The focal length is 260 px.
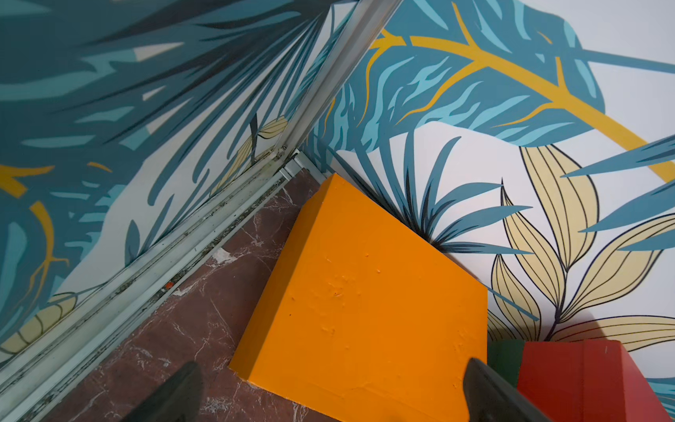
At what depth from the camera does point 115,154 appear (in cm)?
16.3

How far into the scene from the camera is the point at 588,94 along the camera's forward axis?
10.92 inches

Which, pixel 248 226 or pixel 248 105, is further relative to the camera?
pixel 248 226

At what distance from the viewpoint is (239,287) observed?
365mm

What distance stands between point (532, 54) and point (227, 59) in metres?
0.297

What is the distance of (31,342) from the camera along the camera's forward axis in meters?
0.278

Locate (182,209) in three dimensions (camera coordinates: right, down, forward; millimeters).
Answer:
(-214, -1, 361)

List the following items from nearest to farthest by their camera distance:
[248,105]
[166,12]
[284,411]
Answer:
[166,12] < [248,105] < [284,411]

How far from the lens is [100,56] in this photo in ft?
0.365

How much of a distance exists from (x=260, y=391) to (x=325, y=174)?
35.9 cm

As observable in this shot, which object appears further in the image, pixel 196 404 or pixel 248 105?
pixel 248 105

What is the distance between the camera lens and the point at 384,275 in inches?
13.97

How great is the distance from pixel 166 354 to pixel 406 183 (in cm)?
40.1

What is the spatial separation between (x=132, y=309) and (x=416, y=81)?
17.33 inches

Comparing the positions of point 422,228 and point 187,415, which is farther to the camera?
point 422,228

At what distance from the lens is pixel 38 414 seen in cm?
23.9

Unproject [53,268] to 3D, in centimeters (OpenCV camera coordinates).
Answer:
(-22.4, 4.2, 20.2)

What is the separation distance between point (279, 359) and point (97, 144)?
0.214 m

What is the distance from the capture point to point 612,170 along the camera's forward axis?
0.996 ft

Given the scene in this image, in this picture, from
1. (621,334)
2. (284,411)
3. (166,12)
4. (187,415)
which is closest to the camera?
(187,415)

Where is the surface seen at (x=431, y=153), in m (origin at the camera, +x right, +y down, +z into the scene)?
(0.138, -0.079, 0.398)

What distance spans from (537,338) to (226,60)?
0.649 m

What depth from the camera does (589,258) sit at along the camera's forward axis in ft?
1.222
